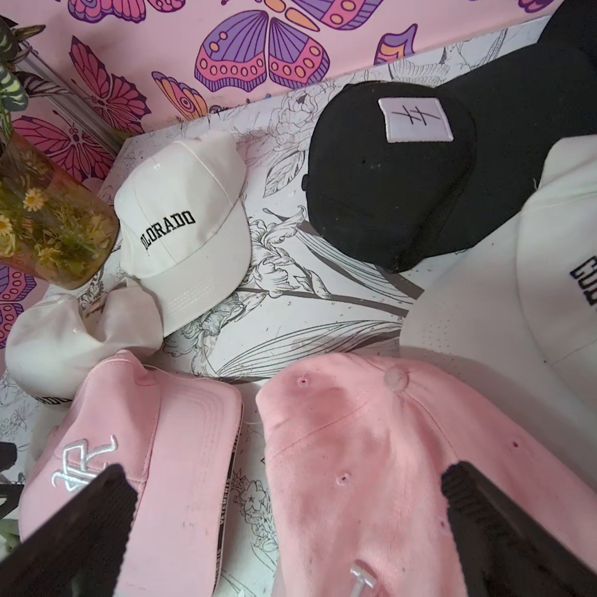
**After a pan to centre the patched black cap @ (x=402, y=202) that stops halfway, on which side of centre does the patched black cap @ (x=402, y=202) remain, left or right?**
right

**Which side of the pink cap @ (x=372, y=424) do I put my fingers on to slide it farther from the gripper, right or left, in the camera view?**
left

